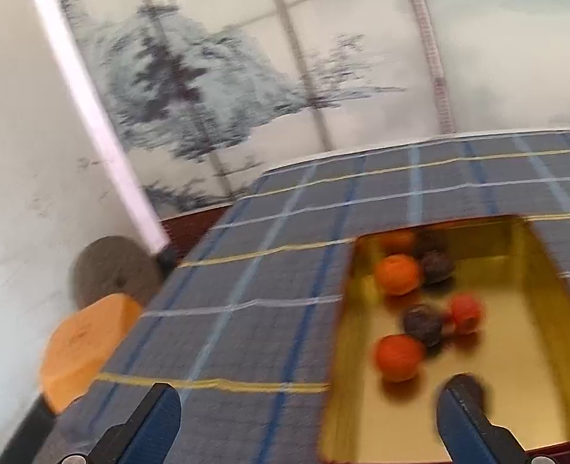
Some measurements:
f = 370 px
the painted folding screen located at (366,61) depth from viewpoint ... 105.6 centimeters
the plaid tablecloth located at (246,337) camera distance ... 35.8 centimeters
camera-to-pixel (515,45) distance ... 77.7 centimeters
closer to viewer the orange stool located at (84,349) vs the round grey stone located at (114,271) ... the orange stool
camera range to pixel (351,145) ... 127.9 centimeters
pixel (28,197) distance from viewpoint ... 130.5 centimeters
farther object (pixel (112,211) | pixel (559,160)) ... pixel (112,211)
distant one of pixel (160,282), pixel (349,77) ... pixel (160,282)
